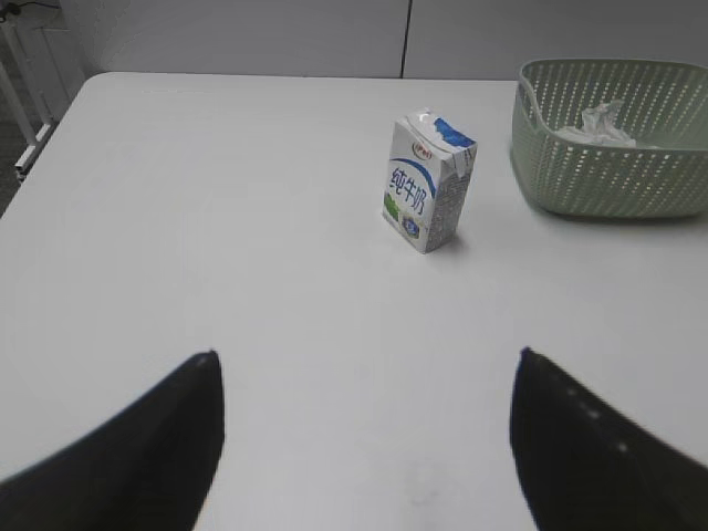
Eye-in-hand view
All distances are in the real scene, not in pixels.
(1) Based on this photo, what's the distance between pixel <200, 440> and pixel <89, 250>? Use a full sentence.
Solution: Between pixel <200, 440> and pixel <89, 250>, the distance is 41.6 centimetres.
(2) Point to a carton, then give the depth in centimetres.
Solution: <430, 184>, 43.5 centimetres
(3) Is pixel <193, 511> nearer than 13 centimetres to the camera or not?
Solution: yes
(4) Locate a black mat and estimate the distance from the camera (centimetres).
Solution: I can't answer that: there isn't a black mat in the photo.
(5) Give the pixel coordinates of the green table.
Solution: This photo doesn't show any green table.
